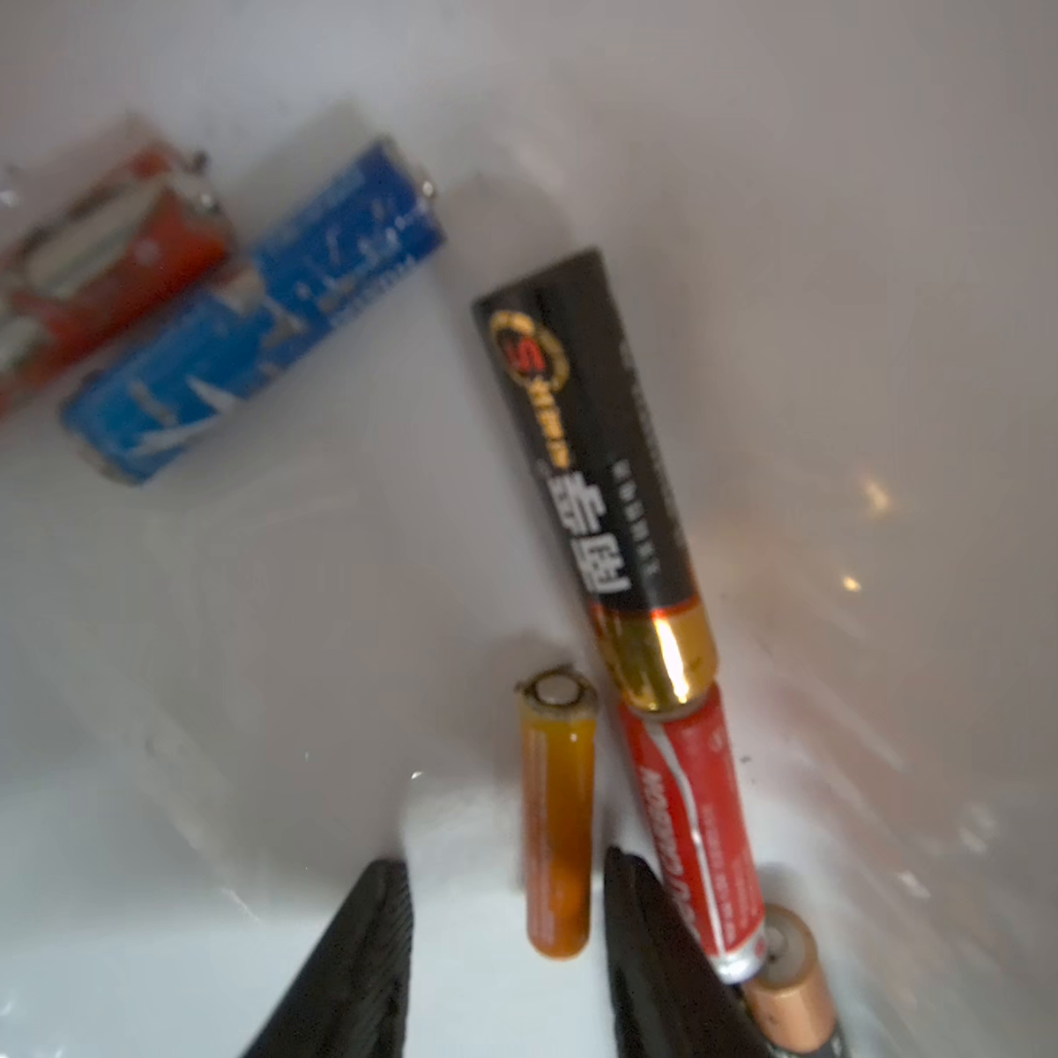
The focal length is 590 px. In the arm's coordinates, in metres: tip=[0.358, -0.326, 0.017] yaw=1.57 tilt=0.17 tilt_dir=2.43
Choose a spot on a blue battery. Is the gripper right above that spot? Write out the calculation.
Blue battery: at (250, 311)
Spot straight below the gripper: (510, 884)
Offset right in the image ≈ -0.026 m
Offset up in the image ≈ 0.081 m
Image right, in the arm's axes = (cos(yaw), sin(yaw)) = (cos(1.57), sin(1.57)) = (0.001, 1.000)
Image up, in the arm's axes = (-sin(yaw), cos(yaw)) = (-1.000, 0.001)
Move = offset right · image right + offset up · image up = -0.026 · (0.001, 1.000) + 0.081 · (-1.000, 0.001) = (-0.081, -0.026) m
New position = tip + move = (0.358, -0.326) + (-0.081, -0.026) = (0.277, -0.352) m
Distance to move = √((-0.081)² + (-0.026)²) = 0.085 m
Lined up (within 0.02 m)? 0.085 ≥ 0.02, so no
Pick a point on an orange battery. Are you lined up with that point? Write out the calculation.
Orange battery: at (558, 815)
Spot straight below the gripper: (510, 884)
Offset right in the image ≈ 0.007 m
Offset up in the image ≈ 0.015 m
Image right, in the arm's axes = (cos(yaw), sin(yaw)) = (cos(1.57), sin(1.57)) = (0.001, 1.000)
Image up, in the arm's axes = (-sin(yaw), cos(yaw)) = (-1.000, 0.001)
Move = offset right · image right + offset up · image up = 0.007 · (0.001, 1.000) + 0.015 · (-1.000, 0.001) = (-0.015, 0.007) m
New position = tip + move = (0.358, -0.326) + (-0.015, 0.007) = (0.343, -0.319) m
Distance to move = √((-0.015)² + 0.007²) = 0.017 m
Lined up (within 0.02 m)? 0.017 < 0.02, so yes
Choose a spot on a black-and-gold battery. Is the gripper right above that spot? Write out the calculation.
Black-and-gold battery: at (598, 475)
Spot straight below the gripper: (510, 884)
Offset right in the image ≈ 0.010 m
Offset up in the image ≈ 0.064 m
Image right, in the arm's axes = (cos(yaw), sin(yaw)) = (cos(1.57), sin(1.57)) = (0.001, 1.000)
Image up, in the arm's axes = (-sin(yaw), cos(yaw)) = (-1.000, 0.001)
Move = offset right · image right + offset up · image up = 0.010 · (0.001, 1.000) + 0.064 · (-1.000, 0.001) = (-0.064, 0.010) m
New position = tip + move = (0.358, -0.326) + (-0.064, 0.010) = (0.294, -0.316) m
Distance to move = √((-0.064)² + 0.010²) = 0.065 m
Lined up (within 0.02 m)? 0.065 ≥ 0.02, so no
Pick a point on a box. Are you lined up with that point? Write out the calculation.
Box: at (957, 367)
Spot straight below the gripper: (510, 884)
Offset right in the image ≈ 0.056 m
Offset up in the image ≈ 0.075 m
Image right, in the arm's axes = (cos(yaw), sin(yaw)) = (cos(1.57), sin(1.57)) = (0.001, 1.000)
Image up, in the arm's axes = (-sin(yaw), cos(yaw)) = (-1.000, 0.001)
Move = offset right · image right + offset up · image up = 0.056 · (0.001, 1.000) + 0.075 · (-1.000, 0.001) = (-0.075, 0.056) m
New position = tip + move = (0.358, -0.326) + (-0.075, 0.056) = (0.283, -0.270) m
Distance to move = √((-0.075)² + 0.056²) = 0.094 m
Lined up (within 0.02 m)? 0.094 ≥ 0.02, so no
